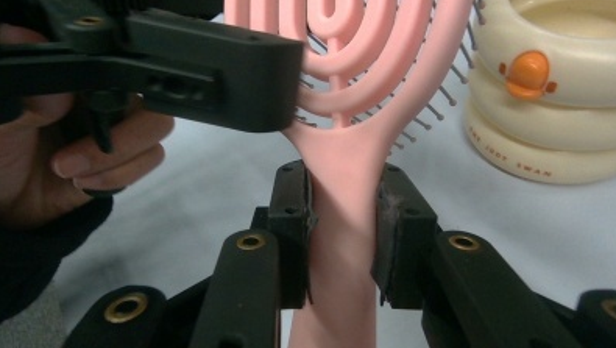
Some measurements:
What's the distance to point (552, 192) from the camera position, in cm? approx. 20.3 centimetres
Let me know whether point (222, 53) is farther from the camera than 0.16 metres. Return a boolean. false
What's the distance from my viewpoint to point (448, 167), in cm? approx. 23.1 centimetres
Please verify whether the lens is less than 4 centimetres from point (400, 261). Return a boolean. false
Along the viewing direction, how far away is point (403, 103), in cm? approx. 6.8 centimetres
